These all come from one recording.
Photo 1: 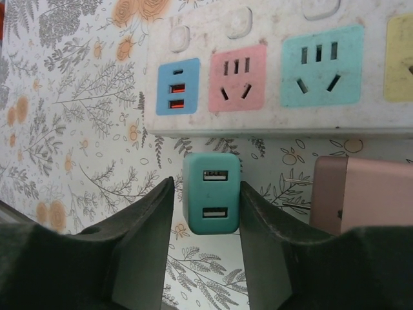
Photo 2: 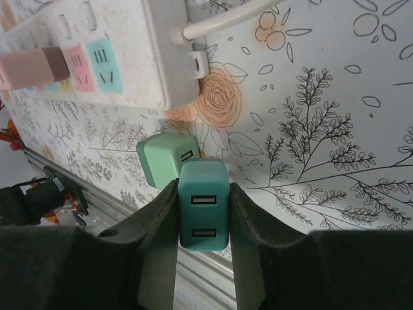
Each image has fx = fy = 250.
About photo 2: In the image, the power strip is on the left.
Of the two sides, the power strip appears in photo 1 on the right.
